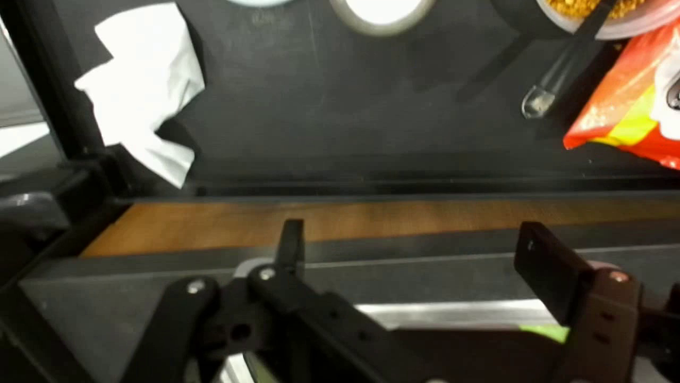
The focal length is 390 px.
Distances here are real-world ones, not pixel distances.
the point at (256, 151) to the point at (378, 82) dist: 127 millimeters.
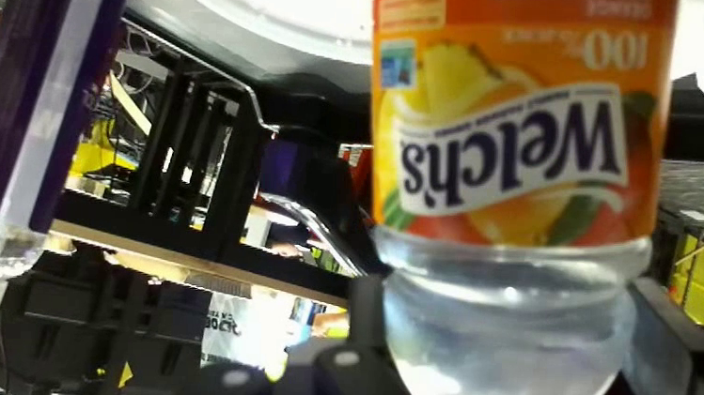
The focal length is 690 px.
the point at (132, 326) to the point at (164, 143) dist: 964 millimeters.
